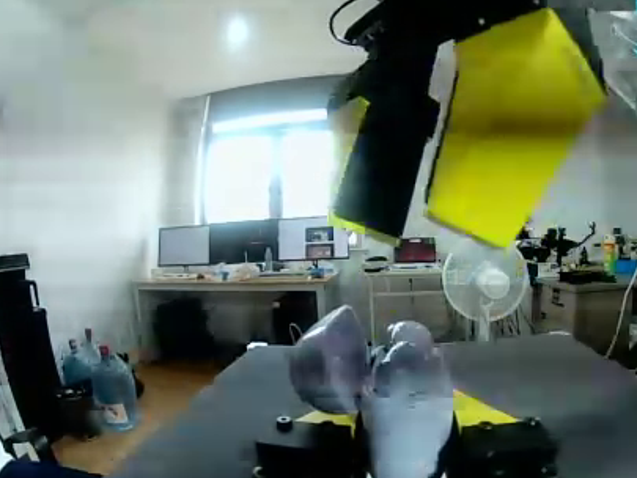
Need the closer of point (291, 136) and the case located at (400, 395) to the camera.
case located at (400, 395)
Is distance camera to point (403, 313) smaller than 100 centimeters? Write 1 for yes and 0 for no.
0
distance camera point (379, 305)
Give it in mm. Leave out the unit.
2366
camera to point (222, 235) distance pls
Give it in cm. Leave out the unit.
268.7
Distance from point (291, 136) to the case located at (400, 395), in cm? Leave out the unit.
313.4
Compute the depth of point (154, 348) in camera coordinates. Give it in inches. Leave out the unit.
103.9
